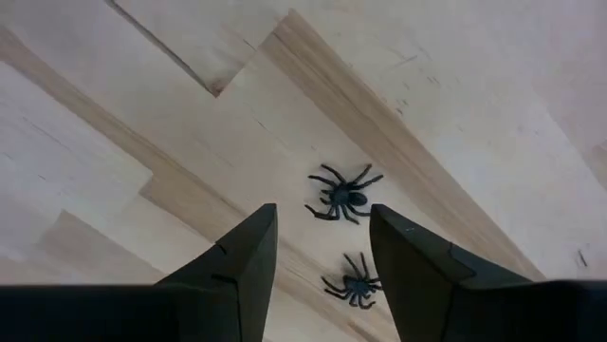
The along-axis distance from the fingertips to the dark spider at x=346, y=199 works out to 2.6 cm.
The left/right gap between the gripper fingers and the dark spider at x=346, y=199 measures 0.9 cm to the right.
